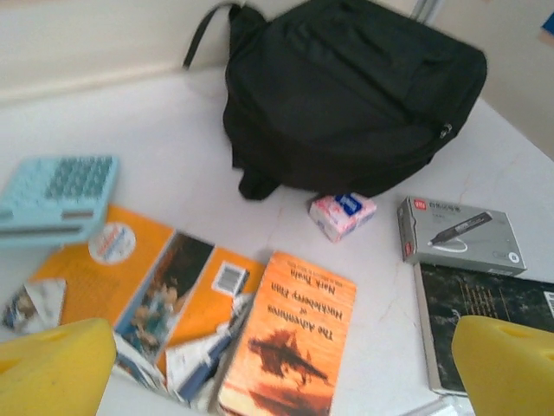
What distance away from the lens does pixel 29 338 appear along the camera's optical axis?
79 mm

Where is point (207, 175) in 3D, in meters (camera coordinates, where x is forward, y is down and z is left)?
(0.467, -0.042, 0.097)

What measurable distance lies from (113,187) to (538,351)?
0.45m

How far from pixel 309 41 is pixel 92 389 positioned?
1.647ft

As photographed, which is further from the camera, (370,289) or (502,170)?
(502,170)

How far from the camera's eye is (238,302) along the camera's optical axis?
366 mm

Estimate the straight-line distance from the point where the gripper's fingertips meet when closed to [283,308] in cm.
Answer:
27.4

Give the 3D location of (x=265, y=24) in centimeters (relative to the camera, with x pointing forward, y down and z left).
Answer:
(50.2, -26.9, 1.9)

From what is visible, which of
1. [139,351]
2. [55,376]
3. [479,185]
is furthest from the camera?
[479,185]

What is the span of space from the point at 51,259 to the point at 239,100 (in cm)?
27.4

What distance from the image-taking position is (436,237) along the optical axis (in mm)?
424

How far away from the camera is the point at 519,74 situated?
0.66 m

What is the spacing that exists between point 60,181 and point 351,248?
1.192 feet

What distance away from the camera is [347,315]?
1.215ft

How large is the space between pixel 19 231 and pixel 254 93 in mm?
293

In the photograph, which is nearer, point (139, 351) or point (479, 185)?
point (139, 351)

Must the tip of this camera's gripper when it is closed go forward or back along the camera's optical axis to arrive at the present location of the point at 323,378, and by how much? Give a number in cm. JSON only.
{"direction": "forward", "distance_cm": 23.7}

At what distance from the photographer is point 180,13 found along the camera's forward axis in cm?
53.1

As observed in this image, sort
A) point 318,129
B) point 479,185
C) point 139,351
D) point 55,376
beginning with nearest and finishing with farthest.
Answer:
point 55,376
point 139,351
point 318,129
point 479,185

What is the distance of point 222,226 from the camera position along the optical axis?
427 millimetres

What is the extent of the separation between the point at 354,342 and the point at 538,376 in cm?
33.1

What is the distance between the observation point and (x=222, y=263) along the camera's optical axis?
39.2cm

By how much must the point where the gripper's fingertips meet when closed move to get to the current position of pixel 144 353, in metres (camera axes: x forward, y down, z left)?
(0.230, 0.106, 0.129)

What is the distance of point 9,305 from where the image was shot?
32.6 cm

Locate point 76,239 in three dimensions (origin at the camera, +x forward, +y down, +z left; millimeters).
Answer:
(336, 33, 200)

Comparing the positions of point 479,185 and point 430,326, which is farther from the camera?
point 479,185

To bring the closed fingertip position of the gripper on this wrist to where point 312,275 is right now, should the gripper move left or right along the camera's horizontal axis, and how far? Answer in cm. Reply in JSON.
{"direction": "right", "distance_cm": 3.8}
